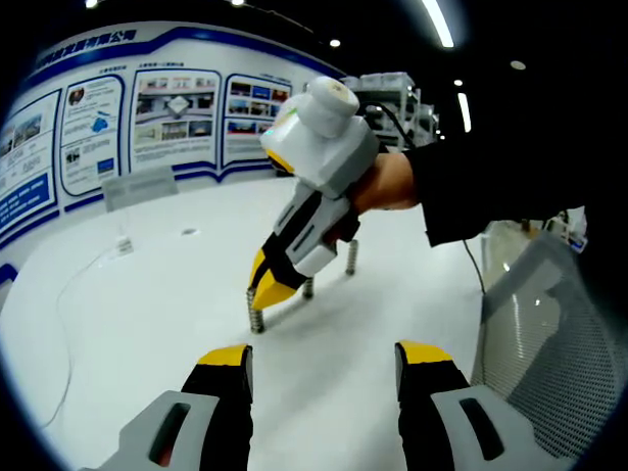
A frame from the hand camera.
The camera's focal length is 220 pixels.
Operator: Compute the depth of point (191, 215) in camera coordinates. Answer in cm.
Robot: 59.8
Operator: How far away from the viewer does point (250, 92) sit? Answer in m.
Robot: 2.000
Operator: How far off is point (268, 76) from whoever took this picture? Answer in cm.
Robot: 204.3
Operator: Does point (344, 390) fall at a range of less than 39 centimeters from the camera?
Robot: Yes
